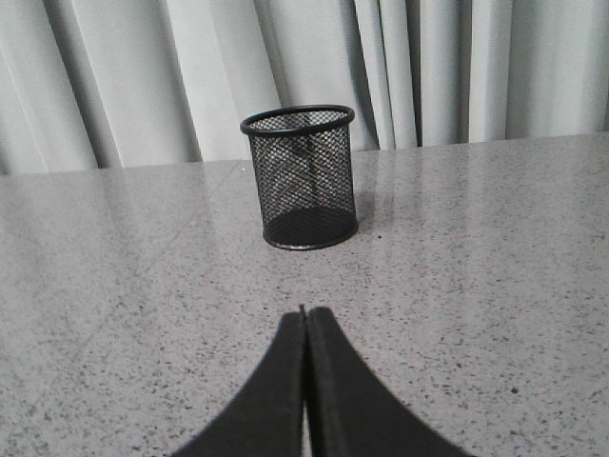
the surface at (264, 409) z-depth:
7.2 centimeters
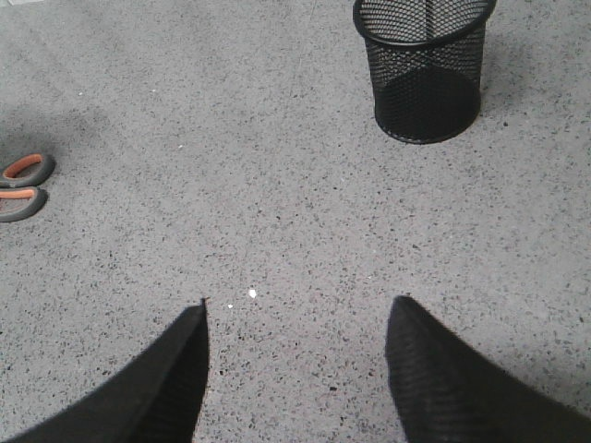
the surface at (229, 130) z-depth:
41.3 centimeters
